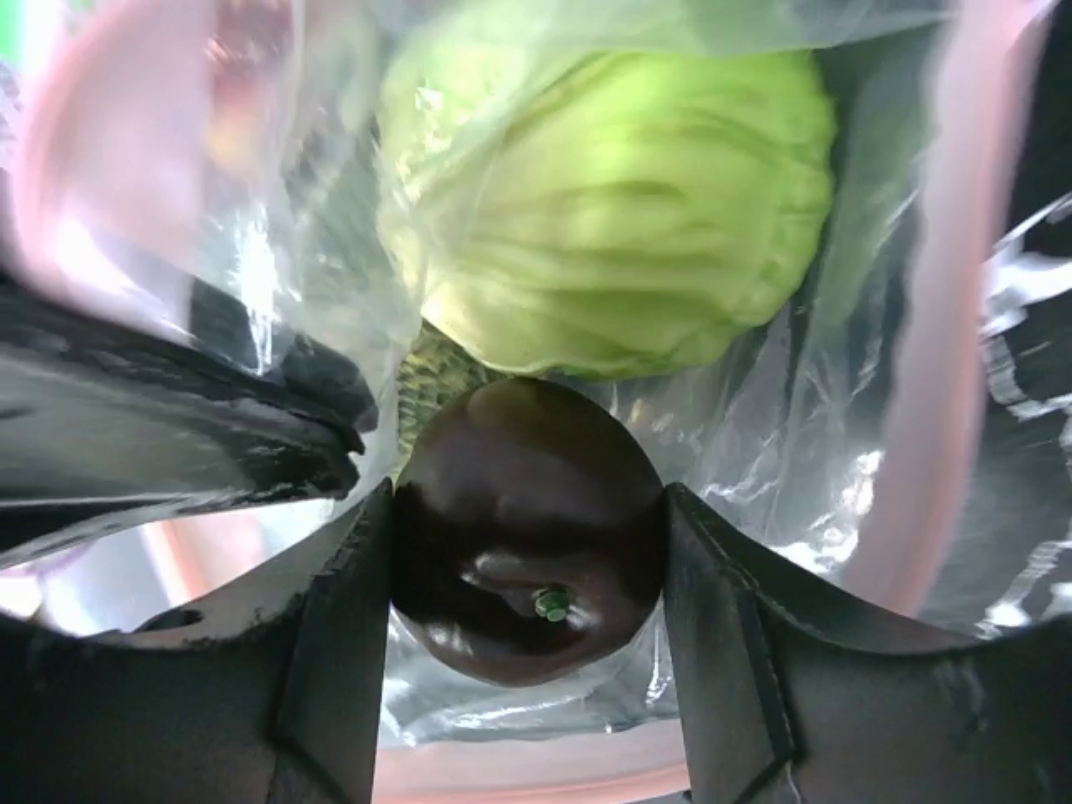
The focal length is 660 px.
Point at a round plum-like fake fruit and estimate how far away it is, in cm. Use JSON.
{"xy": [523, 561], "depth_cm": 11.9}
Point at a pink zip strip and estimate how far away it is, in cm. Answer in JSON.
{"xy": [938, 335], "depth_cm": 17.6}
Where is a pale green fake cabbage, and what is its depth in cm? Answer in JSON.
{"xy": [620, 201], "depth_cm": 15.0}
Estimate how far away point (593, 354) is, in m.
0.165
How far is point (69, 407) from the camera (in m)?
0.067
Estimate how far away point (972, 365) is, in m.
0.173
